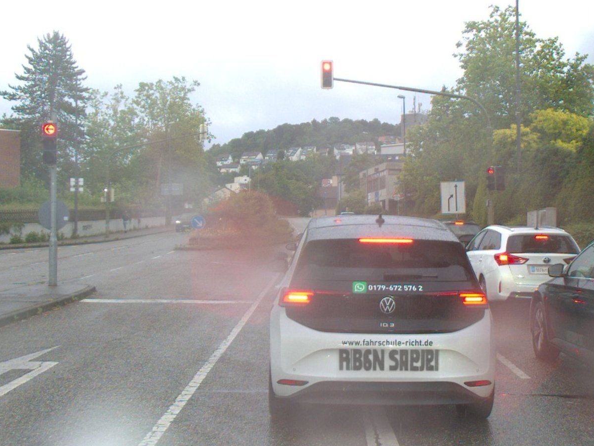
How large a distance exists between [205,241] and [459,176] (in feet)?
56.6

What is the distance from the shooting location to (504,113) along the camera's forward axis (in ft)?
173

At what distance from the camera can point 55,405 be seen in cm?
690

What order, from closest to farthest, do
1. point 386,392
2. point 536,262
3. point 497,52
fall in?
point 386,392 < point 536,262 < point 497,52

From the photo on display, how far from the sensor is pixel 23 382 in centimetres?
765

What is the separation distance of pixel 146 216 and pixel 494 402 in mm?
67338

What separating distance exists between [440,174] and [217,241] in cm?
1876

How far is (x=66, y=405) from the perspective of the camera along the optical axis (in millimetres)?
6855

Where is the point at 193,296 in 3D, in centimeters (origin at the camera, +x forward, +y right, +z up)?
(1589, -201, -137)

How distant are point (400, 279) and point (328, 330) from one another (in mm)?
638

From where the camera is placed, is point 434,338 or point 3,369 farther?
point 3,369

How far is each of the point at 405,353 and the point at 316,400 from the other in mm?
704

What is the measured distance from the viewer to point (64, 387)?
754cm

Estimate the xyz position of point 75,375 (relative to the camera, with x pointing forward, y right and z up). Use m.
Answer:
(8.12, -2.19, -1.44)

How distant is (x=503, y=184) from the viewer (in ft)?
93.9

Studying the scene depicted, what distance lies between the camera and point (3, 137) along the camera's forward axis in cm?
7999

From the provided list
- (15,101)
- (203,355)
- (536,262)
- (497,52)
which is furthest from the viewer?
(15,101)

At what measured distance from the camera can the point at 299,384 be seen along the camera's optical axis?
228 inches

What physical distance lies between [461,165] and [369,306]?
40.5 metres

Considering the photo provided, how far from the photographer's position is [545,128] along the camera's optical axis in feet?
158

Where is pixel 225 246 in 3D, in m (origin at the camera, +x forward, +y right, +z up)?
(35.70, -3.13, -1.00)

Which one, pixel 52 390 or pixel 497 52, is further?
pixel 497 52

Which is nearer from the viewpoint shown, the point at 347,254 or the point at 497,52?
the point at 347,254
